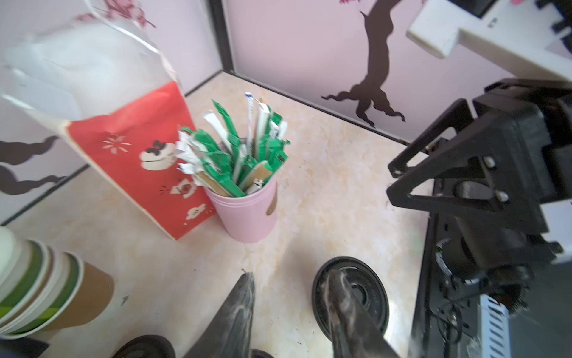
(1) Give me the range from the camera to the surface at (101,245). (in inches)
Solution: 14.2 inches
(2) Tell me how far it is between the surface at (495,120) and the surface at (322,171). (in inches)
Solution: 14.5 inches
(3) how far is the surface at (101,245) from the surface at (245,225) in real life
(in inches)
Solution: 11.0 inches
